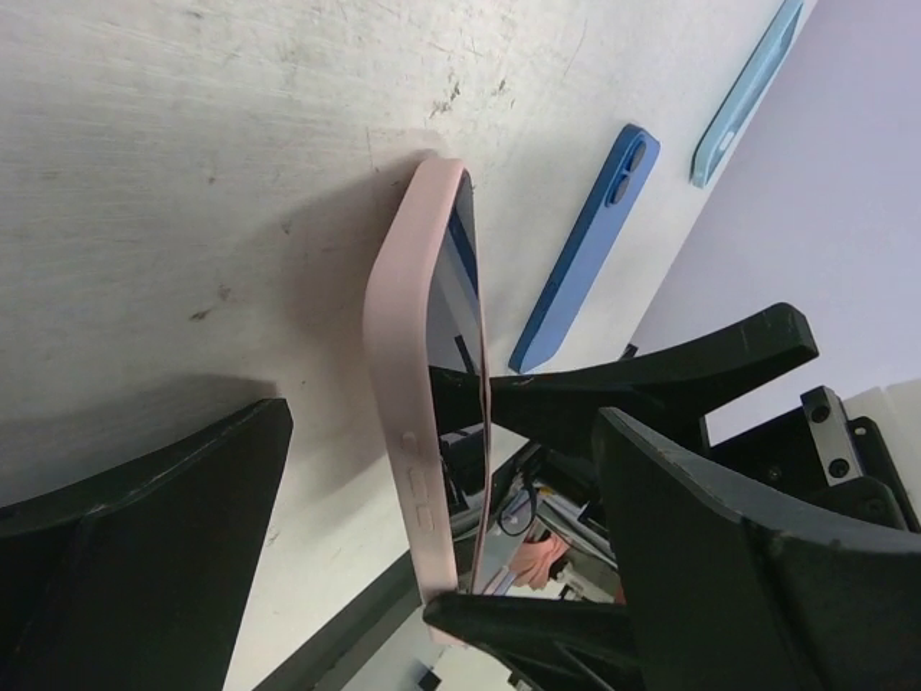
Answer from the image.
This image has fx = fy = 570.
Query: How far do I need to slide sideways to line up with the blue phone at (631,159)? Tell me briefly.
Result: From here, 8.9 centimeters to the right.
Query: teleop check: sideways distance from claw to the pink case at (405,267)? Tell me briefly.
Result: Looks like 0.5 centimeters to the left.
Query: What is the depth gap between the gripper fingertips and the blue phone at (631,159), along the approach direction only? Tell me briefly.
Result: 17.2 centimeters more.
